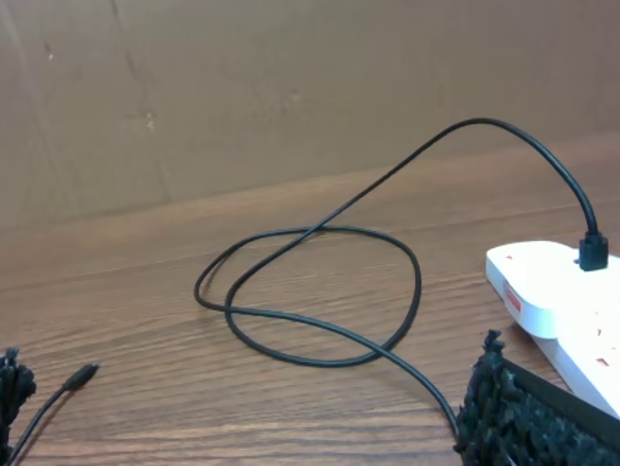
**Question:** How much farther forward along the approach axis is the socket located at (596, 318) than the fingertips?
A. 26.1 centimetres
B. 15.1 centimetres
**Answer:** B

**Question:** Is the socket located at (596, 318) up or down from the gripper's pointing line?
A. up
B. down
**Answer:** B

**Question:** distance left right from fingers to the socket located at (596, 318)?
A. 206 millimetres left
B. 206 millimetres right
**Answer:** B

